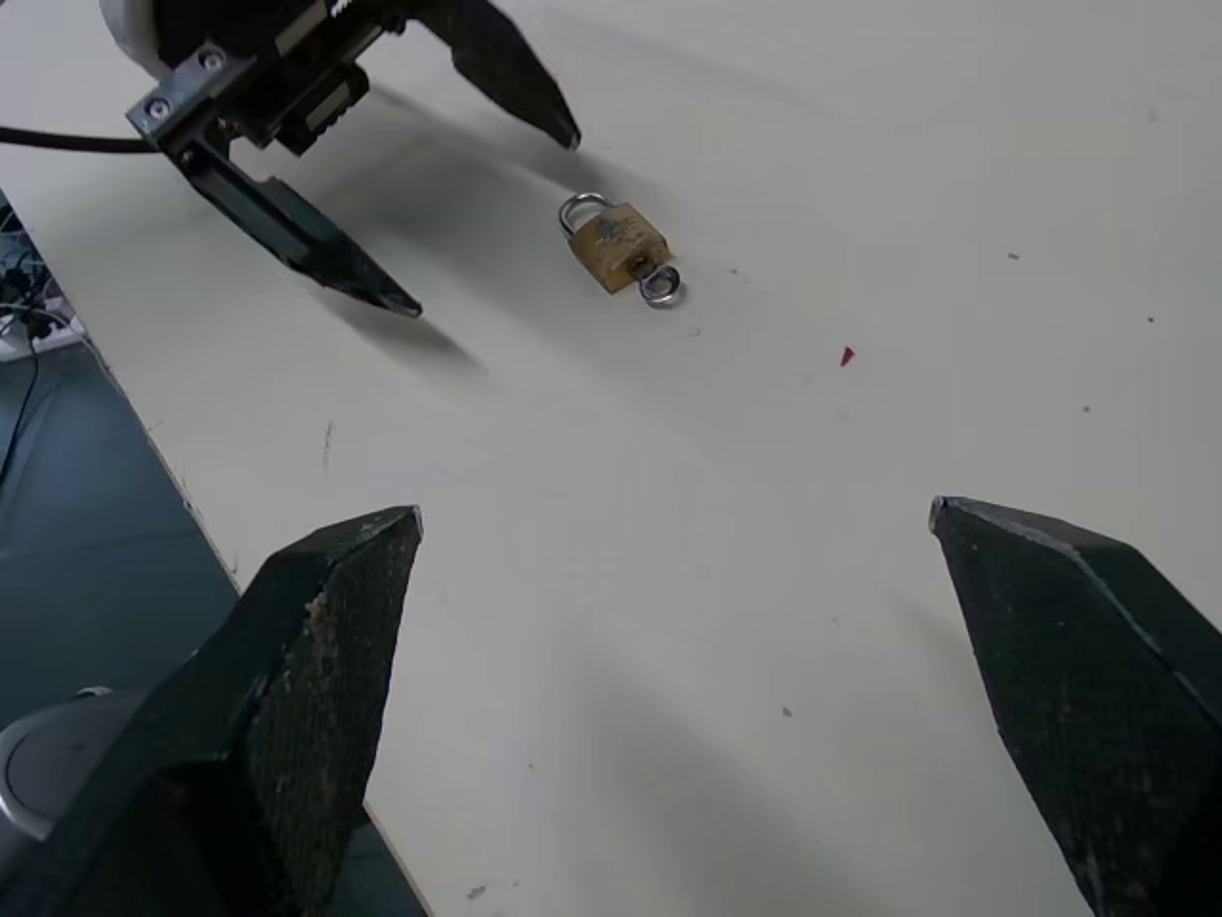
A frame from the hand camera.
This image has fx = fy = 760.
How wide is the brass padlock from the gripper's point of view? Somewhere near 2.3 centimeters.
